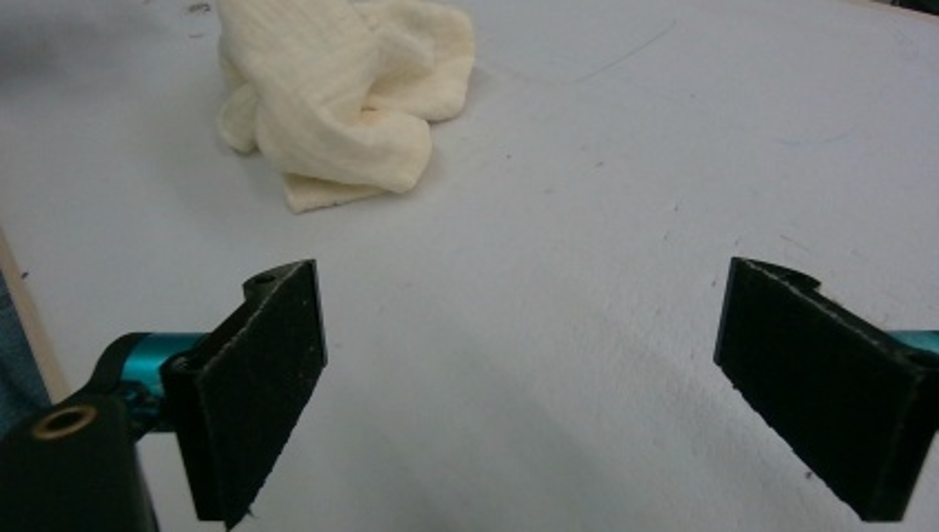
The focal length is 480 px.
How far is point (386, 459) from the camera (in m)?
0.142
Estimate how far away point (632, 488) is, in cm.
13.4
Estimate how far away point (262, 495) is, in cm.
13.7
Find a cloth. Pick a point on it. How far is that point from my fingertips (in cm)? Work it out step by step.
Where the fingertips would meet: pixel (507, 293), depth ≈ 11.2 cm
Cloth: pixel (346, 72), depth ≈ 20.3 cm
Forward = object depth - fingertip depth = 20.3 - 11.2 = 9.1 cm
Right of the fingertips ≈ -6.1 cm
Down from the fingertips ≈ -8.8 cm
Straight-line distance = sqrt(forward^2 + right^2 + down^2) = sqrt(9.1^2 + (-6.1)^2 + (-8.8)^2) = 14.1 cm
